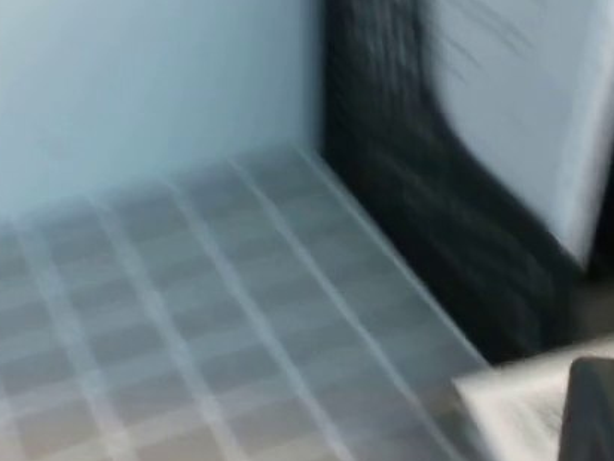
<question>Looking at this photo, is the point at (162, 136) or the point at (454, 241) farther from where the picture was taken?</question>
<answer>The point at (162, 136).</answer>
<question>Tell me the distance from the camera to the point at (89, 100).</question>
<answer>54.7 cm.</answer>
<question>Along the viewing direction, how far away is the point at (446, 106)?</question>
<answer>47.6 cm.</answer>
<question>Estimate the real-world distance between the point at (89, 100) and the point at (488, 247).</question>
<answer>25.6 cm.</answer>
